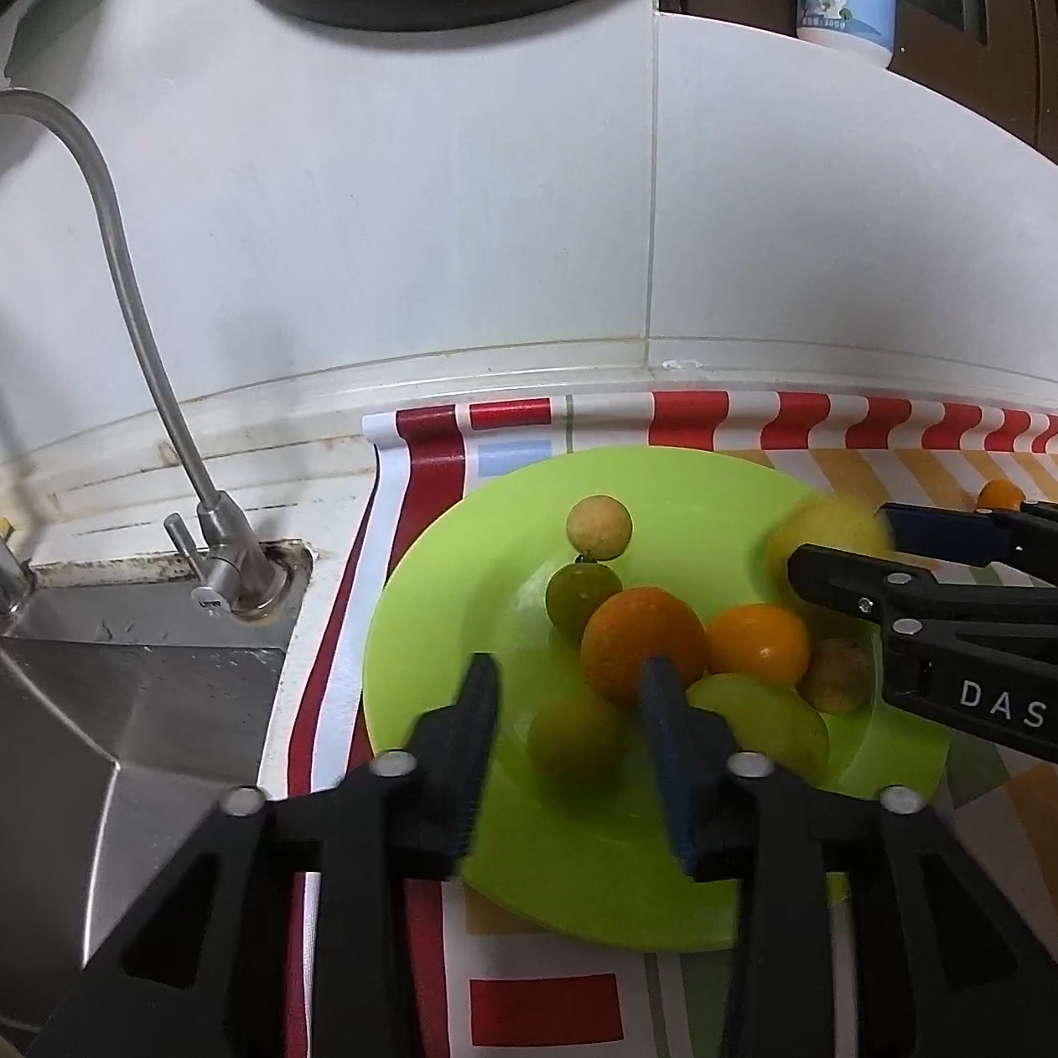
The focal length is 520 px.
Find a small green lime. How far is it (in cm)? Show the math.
Position in the image: (578, 587)
Edges: (553, 624), (601, 565)
Span in the image = √((601 − 553)² + (624 − 565)²) = 76 px
Physical span ≈ 2.7 cm
Depth = focal length × physical span / span in the image = 520 × 2.7 / 76 = 18.5 cm
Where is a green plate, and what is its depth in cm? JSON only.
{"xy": [598, 874], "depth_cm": 12.0}
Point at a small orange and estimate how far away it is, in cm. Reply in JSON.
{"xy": [755, 640], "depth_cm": 15.6}
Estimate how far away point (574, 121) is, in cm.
18.3
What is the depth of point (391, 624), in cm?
17.9
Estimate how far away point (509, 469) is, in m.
0.28
